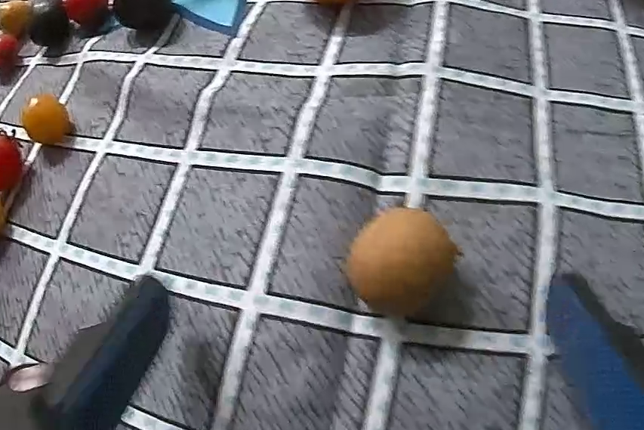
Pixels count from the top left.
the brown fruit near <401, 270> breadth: 3 cm
